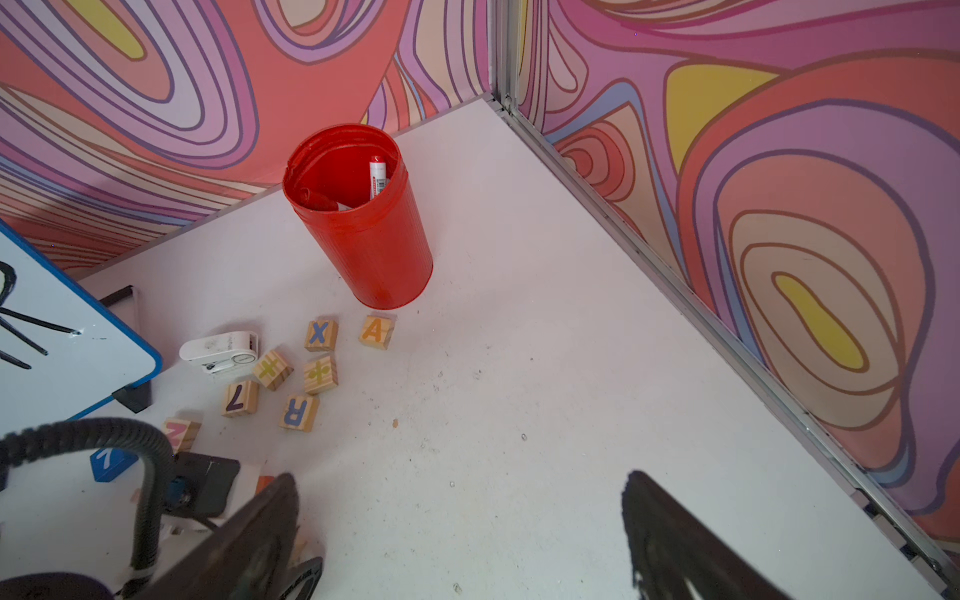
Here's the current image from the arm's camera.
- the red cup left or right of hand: Left
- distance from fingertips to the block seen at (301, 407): 304 millimeters
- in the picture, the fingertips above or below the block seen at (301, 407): Below
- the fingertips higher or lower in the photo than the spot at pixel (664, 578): Higher
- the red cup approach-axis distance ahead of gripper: 229 millimeters
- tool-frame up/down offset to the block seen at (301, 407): 157 millimeters down
